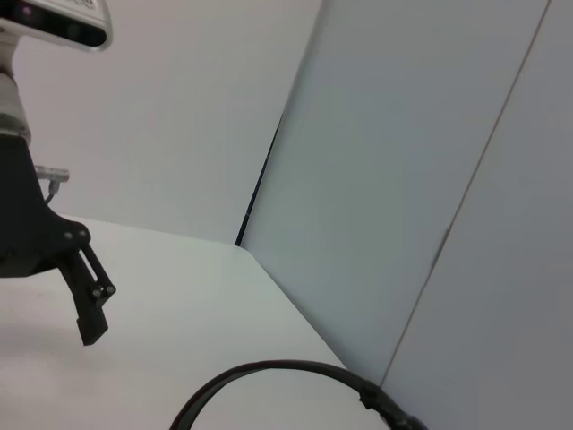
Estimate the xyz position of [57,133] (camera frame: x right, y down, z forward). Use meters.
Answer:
(-0.318, -0.111, 0.740)

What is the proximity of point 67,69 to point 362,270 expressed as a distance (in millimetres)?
463

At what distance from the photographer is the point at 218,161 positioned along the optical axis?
2.814 feet

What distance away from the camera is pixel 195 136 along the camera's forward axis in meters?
0.826

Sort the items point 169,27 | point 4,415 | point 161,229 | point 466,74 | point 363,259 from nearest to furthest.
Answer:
1. point 4,415
2. point 466,74
3. point 363,259
4. point 169,27
5. point 161,229

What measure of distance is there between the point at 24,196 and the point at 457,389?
423mm

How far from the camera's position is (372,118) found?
0.708 meters

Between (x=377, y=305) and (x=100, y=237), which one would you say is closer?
(x=377, y=305)

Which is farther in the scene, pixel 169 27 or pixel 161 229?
pixel 161 229

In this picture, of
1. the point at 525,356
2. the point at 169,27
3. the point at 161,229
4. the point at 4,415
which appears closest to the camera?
the point at 4,415

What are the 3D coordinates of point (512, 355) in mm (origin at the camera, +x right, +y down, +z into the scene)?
(197, 125, 491)

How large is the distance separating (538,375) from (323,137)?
439 millimetres

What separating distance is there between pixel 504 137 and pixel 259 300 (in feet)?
1.248

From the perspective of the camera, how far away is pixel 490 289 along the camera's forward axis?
0.521 meters

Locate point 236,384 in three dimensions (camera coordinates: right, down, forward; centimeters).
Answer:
(-5.5, 16.6, 53.3)

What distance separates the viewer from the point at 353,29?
2.536ft

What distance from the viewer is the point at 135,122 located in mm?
779

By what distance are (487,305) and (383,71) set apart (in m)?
0.336

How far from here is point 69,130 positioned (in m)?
0.745

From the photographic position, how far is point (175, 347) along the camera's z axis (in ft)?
1.830

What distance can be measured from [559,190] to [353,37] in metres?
0.398

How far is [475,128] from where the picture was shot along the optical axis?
568 mm

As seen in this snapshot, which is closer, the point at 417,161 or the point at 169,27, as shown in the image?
the point at 417,161
